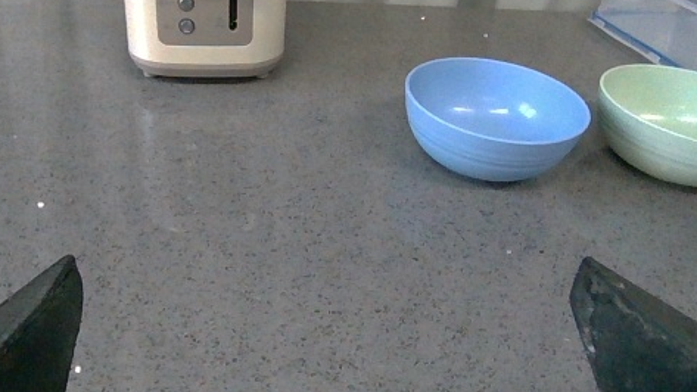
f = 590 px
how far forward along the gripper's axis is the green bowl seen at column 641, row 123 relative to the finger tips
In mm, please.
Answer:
296 mm
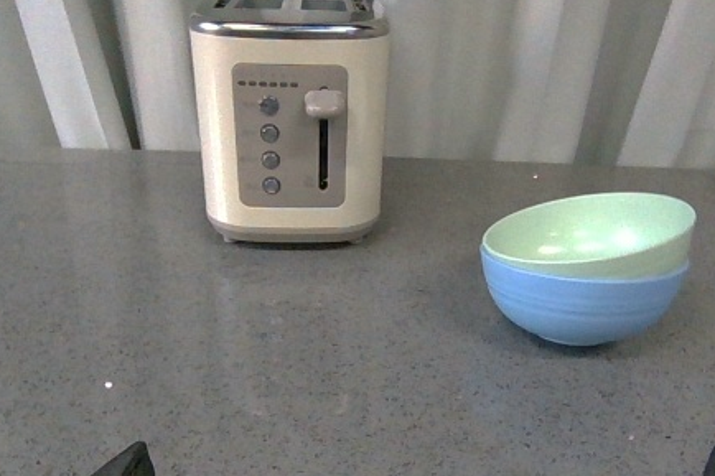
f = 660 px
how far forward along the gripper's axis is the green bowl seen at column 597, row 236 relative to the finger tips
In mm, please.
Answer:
385 mm
